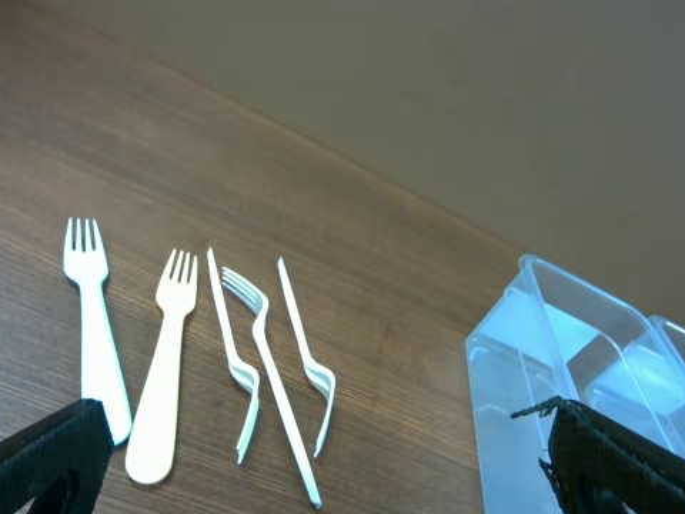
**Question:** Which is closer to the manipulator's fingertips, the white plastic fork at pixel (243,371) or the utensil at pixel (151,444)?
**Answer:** utensil

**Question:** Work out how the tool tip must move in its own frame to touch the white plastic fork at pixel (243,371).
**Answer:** 2.2 inches left, 4.6 inches down and 6.2 inches forward

